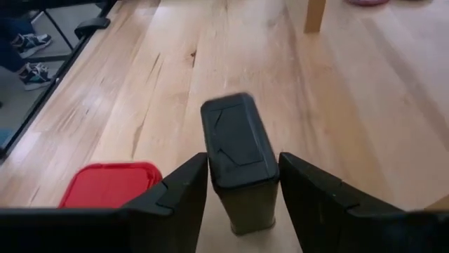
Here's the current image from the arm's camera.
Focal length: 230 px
Prompt: The red box seen at 106,185: lateral and vertical shift needed to align the TCP?
Response: Left 6.7 centimetres and down 1.0 centimetres.

